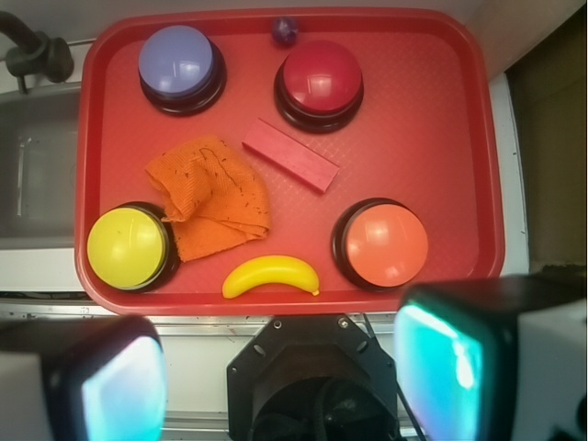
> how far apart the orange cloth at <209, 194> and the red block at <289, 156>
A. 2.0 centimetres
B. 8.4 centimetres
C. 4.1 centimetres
B. 8.4 centimetres
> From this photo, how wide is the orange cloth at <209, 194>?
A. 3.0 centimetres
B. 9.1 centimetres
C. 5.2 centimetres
B. 9.1 centimetres
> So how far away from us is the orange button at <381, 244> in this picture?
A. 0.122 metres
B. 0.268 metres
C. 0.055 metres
B. 0.268 metres
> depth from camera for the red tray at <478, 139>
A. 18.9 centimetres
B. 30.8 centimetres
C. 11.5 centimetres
B. 30.8 centimetres
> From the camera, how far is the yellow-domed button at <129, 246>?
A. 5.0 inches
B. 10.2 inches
B. 10.2 inches
